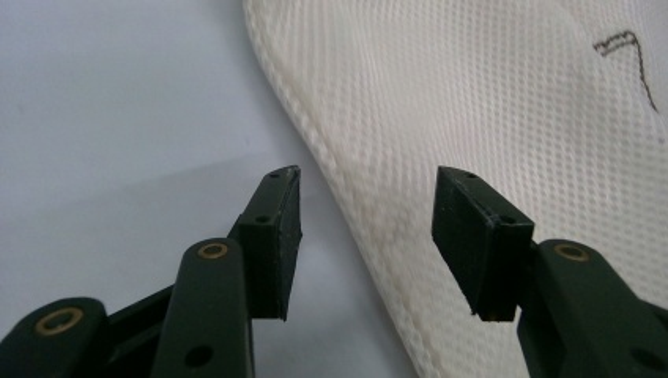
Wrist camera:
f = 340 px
In three-dimensional space, how far apart are pixel (582, 131) and the stitched hem at (347, 197) (m)? Answer in a sentence.
The distance separating pixel (582, 131) and the stitched hem at (347, 197) is roughly 0.142 meters.
Identify the one closer to the camera: pixel (582, 131) or pixel (128, 156). Answer in a sentence.
Measured from the camera, the closer of pixel (582, 131) and pixel (128, 156) is pixel (128, 156).
Please tell me whether pixel (219, 252) or pixel (219, 172) is farther from the camera. Answer in a sentence.
Comparing pixel (219, 252) with pixel (219, 172), the object at greater depth is pixel (219, 172).
What's the range from the camera to the stitched hem at (347, 197) (m)? Answer in a sentence.
The camera's distance to the stitched hem at (347, 197) comes out to 0.113 meters.
0.15 meters — is pixel (89, 128) closer than that to the camera? Yes or no?
yes
What's the straight distance from pixel (555, 202) over to pixel (59, 40) (m)? Answer in a sentence.
As the crow flies, pixel (555, 202) to pixel (59, 40) is 0.216 meters.
I'd like the distance from the camera to pixel (555, 202). Give it in m. Answer in a sentence.
Pixel (555, 202) has a depth from the camera of 0.164 meters.
Give an estimate of the distance between pixel (128, 156) and pixel (219, 252). Give it in m. Answer in a sentence.
In the real scene, pixel (128, 156) and pixel (219, 252) are separated by 0.068 meters, point to point.
